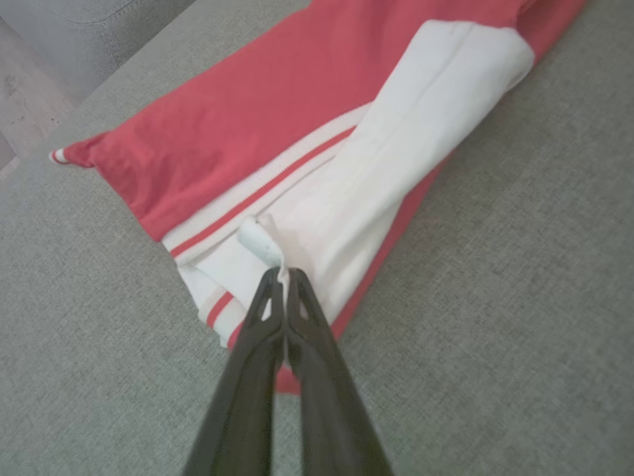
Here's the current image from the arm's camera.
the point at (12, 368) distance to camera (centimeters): 15
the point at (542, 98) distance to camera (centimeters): 15
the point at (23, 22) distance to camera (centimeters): 52
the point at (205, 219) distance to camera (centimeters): 14
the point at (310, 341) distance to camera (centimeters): 8
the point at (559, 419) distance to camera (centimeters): 11
